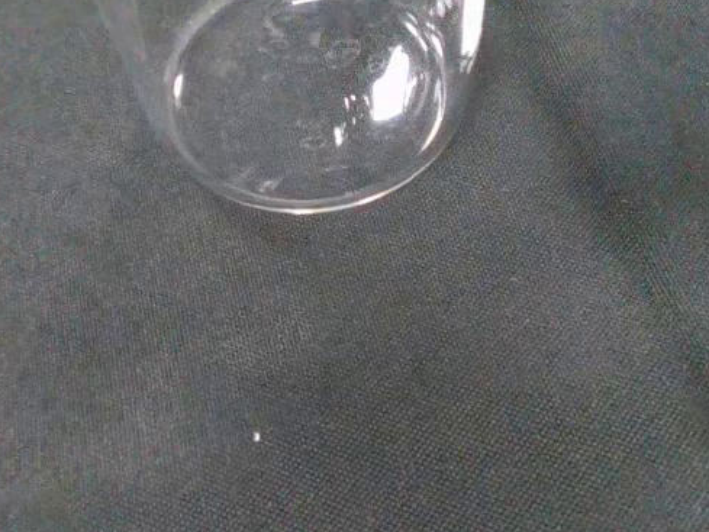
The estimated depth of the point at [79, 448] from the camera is 0.15 m.
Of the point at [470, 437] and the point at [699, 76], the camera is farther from the point at [699, 76].
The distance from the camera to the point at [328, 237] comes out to 0.17 m.
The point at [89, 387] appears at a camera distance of 0.15 m.
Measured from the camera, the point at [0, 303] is 0.16 m away.
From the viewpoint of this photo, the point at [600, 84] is 0.18 m away.
